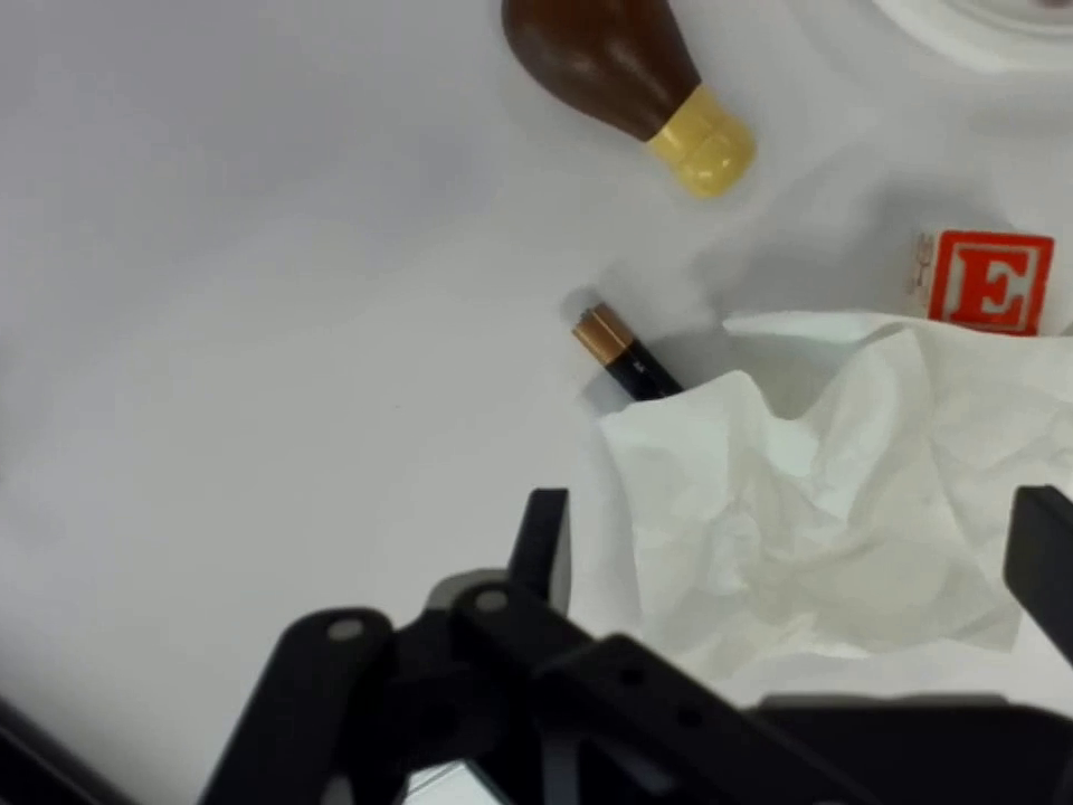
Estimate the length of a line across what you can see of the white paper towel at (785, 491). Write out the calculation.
Actual span: about 13.9 cm
Endpoints: (631, 507), (1072, 463)
Apparent span = sqrt((1072 - 631)^2 + (507 - 463)^2) = 443 px
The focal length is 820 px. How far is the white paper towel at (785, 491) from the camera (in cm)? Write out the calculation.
Distance from the camera = focal length * actual span / apparent span = 820 * 13.9 / 443 = 25.7 cm
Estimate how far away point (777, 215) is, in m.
0.248
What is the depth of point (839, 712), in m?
0.096
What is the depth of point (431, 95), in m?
0.246
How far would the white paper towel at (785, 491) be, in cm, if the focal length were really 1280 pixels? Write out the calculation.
Distance from the camera = focal length * actual span / apparent span = 1280 * 13.9 / 443 = 40.2 cm
